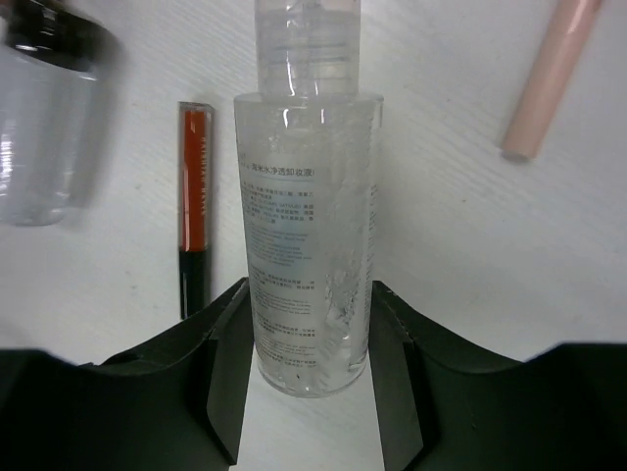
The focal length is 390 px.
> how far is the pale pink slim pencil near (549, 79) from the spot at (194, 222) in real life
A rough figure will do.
About 15 centimetres
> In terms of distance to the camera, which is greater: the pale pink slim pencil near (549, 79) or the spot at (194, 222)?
The spot at (194, 222)
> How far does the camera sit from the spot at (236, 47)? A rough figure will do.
About 16 centimetres
